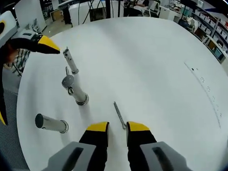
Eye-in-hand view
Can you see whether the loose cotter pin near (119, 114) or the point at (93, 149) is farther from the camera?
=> the loose cotter pin near (119, 114)
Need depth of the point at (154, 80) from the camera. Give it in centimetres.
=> roughly 18.5 cm
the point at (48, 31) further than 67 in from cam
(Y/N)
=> Y
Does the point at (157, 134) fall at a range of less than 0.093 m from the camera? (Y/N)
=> N
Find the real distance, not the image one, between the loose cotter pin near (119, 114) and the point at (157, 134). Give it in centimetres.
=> roughly 8.2 cm
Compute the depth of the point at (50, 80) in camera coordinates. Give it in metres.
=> roughly 0.186 m
